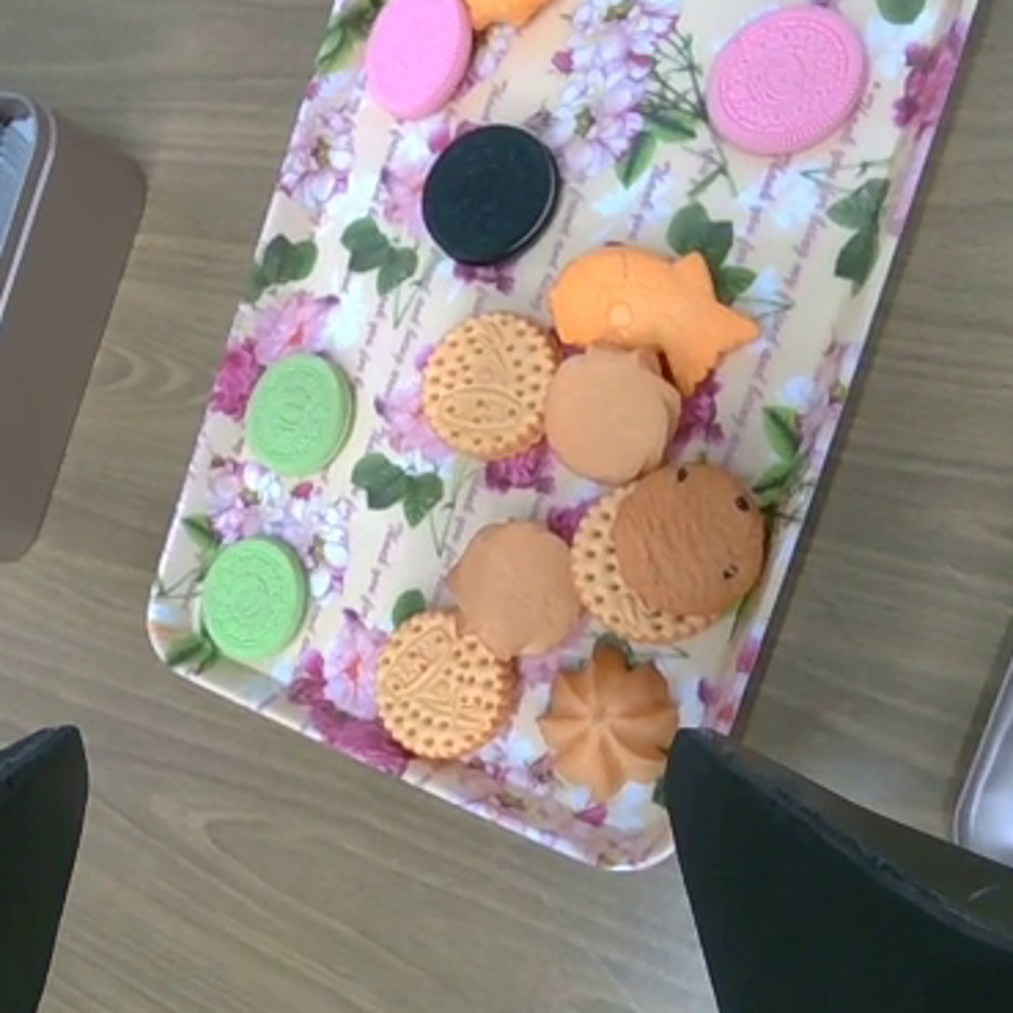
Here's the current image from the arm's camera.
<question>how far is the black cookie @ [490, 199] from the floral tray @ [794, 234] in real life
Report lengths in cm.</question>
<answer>9.7cm.</answer>
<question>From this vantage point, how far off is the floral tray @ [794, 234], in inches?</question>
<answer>12.3in.</answer>
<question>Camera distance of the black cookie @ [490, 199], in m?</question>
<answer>0.351m.</answer>
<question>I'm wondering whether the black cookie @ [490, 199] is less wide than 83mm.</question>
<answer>Yes.</answer>
